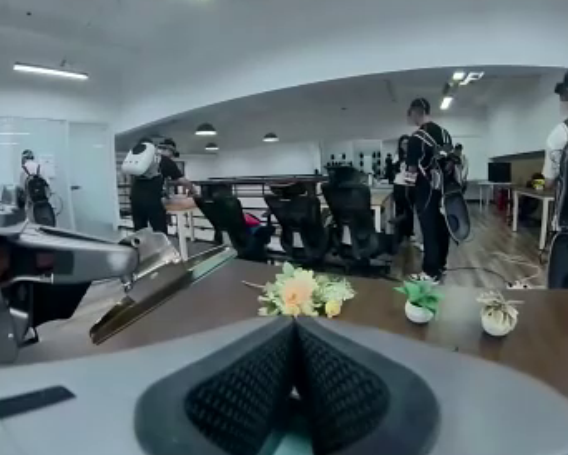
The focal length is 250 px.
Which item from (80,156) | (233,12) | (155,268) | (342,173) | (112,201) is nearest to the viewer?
(155,268)

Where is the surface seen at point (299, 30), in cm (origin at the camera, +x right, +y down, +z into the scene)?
(16.0, -235.2, 246.0)

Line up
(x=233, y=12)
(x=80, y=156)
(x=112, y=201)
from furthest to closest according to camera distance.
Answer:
(x=112, y=201) → (x=80, y=156) → (x=233, y=12)

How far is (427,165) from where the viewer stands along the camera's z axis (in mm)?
1933

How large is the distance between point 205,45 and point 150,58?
4.815 ft

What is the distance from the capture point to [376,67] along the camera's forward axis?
219.5cm

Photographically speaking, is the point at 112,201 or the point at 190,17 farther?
the point at 112,201

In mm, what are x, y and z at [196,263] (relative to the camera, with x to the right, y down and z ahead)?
(-90, 38, 256)

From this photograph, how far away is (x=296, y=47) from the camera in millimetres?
2541

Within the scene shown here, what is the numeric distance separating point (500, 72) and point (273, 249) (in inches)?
124.35

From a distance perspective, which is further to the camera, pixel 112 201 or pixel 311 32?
pixel 112 201

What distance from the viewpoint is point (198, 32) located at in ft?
10.133

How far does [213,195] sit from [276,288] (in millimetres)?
1672

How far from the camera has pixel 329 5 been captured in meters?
2.216

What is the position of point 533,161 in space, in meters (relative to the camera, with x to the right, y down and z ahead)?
(4.331, -1.014, 3.069)

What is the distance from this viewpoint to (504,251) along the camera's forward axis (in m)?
2.542

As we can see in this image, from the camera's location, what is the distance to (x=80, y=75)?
3.025 metres

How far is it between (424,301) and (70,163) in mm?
5803

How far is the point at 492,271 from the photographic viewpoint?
83.27 inches

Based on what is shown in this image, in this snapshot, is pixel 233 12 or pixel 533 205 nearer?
pixel 233 12

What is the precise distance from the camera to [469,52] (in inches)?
67.23

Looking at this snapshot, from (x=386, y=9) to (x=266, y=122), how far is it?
9.535 feet

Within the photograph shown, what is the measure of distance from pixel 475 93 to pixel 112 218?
8.037 metres
